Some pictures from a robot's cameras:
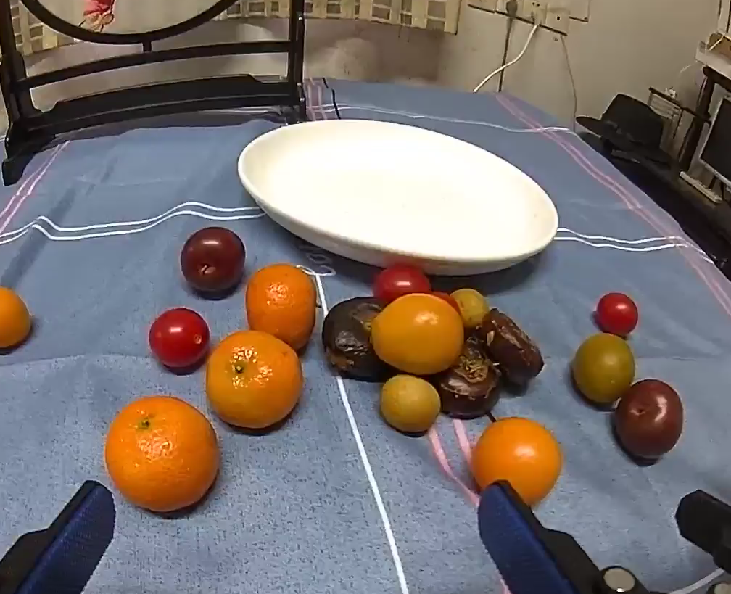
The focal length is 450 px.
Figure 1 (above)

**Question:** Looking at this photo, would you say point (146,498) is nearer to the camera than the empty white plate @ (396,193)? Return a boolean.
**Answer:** True

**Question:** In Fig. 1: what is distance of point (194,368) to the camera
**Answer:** 207 mm

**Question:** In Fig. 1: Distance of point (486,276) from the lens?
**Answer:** 302 mm

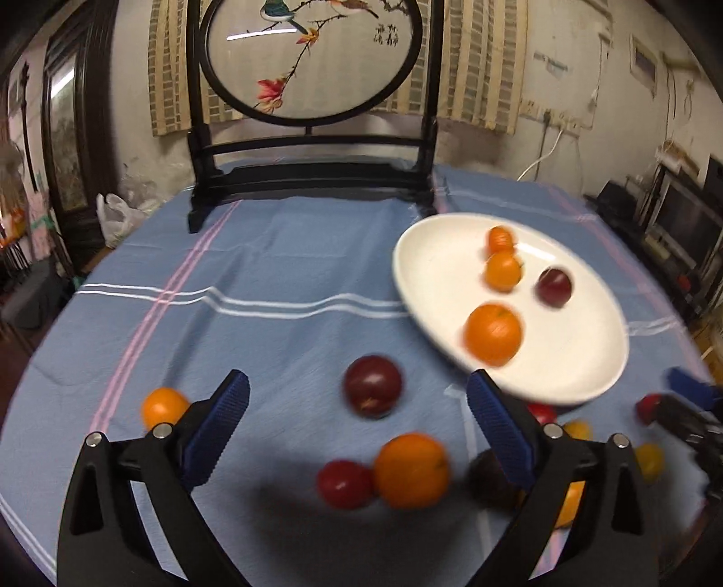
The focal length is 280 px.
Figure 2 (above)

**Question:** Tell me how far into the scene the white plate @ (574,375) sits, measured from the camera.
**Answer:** 175 mm

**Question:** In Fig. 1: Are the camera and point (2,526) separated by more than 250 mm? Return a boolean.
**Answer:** False

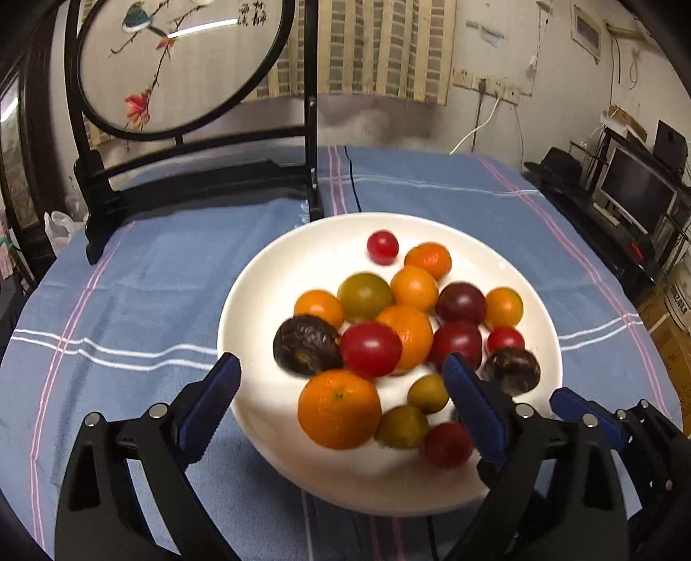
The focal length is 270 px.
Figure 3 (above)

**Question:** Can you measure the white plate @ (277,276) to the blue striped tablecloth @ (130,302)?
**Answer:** 164 mm

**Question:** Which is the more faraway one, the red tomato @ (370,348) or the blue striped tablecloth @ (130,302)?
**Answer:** The blue striped tablecloth

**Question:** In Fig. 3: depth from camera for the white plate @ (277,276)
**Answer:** 216 mm

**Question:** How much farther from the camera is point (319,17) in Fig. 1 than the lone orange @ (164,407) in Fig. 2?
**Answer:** 811 mm

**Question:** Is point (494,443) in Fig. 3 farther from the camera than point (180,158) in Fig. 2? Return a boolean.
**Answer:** False

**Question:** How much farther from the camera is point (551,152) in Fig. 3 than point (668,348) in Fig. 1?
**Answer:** 465 mm

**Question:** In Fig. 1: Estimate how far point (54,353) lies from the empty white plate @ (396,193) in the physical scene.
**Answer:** 287 mm

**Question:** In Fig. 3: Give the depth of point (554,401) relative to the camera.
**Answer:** 101 mm

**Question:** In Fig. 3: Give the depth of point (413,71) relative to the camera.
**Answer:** 636 mm

